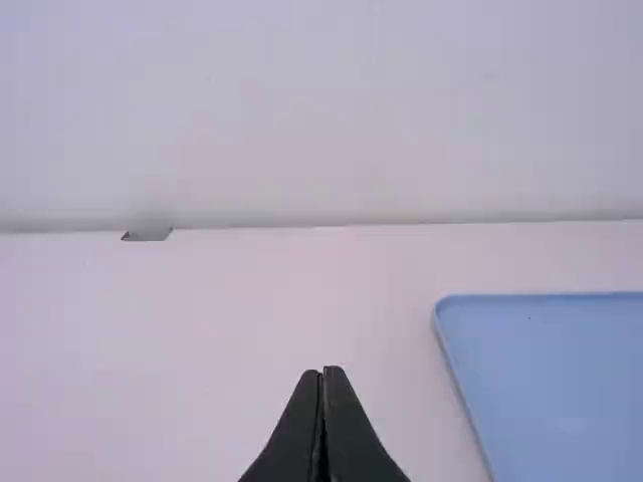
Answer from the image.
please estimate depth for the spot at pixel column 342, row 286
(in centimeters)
45.2 cm
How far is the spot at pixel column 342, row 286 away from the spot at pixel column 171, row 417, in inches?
8.7 in
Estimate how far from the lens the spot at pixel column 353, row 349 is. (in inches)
14.5 in
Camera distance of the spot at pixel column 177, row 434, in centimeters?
29.6 cm
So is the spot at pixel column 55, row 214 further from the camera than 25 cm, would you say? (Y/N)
Y
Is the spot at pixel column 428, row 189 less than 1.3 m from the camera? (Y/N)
Y
